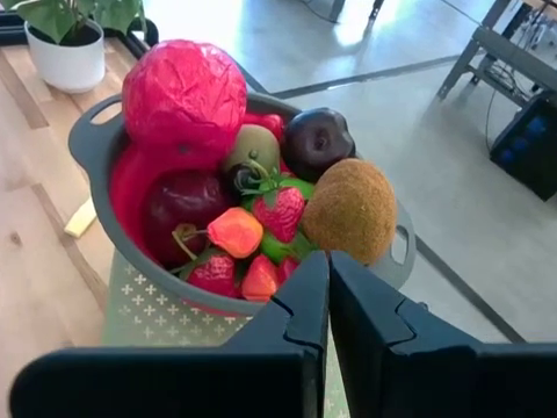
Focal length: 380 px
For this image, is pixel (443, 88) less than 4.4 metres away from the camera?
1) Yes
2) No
1) Yes

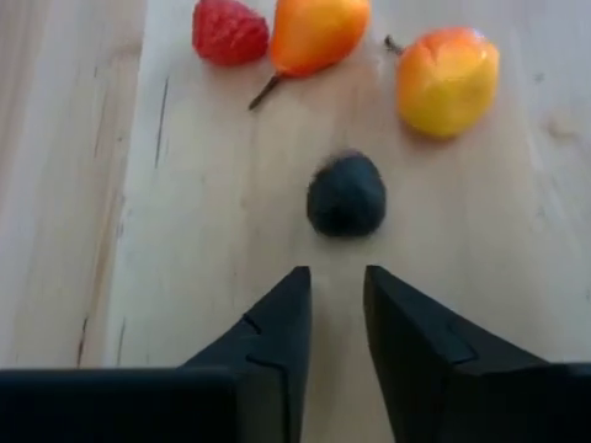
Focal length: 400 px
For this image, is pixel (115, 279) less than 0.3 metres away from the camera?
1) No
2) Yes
2) Yes

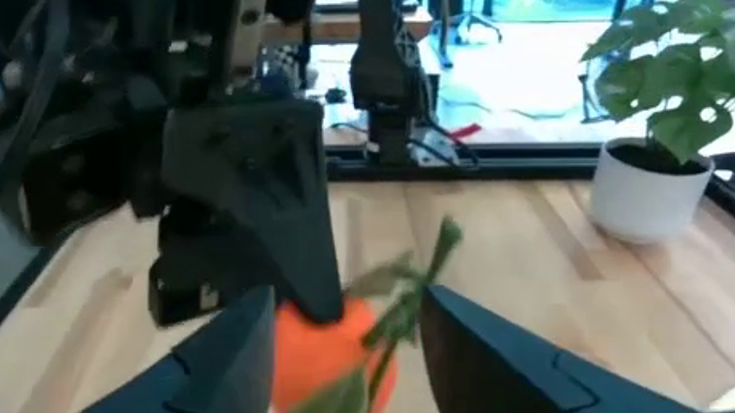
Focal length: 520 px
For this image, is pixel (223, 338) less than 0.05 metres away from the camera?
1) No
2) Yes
1) No

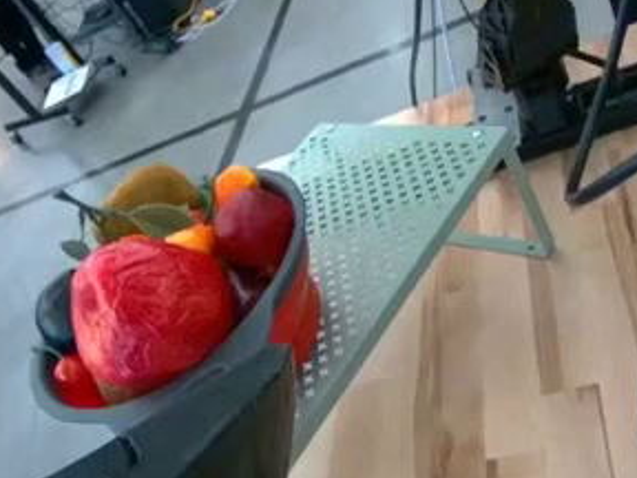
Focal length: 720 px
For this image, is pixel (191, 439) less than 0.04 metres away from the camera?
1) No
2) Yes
1) No

